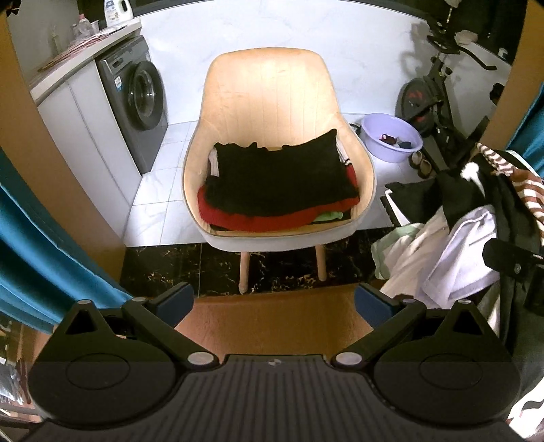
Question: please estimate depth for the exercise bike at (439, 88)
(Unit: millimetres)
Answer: 1335

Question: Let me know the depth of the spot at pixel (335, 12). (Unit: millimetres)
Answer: 1257

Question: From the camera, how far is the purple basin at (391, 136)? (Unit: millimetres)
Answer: 1749

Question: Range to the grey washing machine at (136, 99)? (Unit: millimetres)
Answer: 1231

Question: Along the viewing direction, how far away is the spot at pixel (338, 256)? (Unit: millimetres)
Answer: 1160

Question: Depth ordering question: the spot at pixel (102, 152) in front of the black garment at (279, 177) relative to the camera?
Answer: no

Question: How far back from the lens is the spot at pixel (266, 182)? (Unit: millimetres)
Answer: 690

